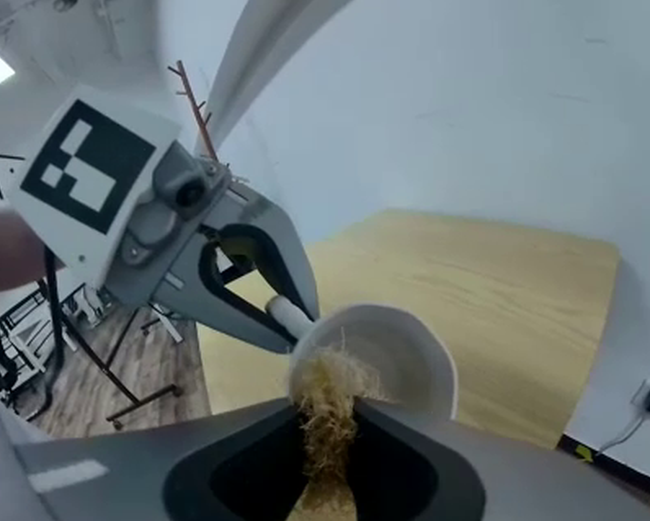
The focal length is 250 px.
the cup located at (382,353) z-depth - 17.5 centimeters
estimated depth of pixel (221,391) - 27.7 centimeters
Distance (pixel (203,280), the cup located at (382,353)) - 13.7 centimeters
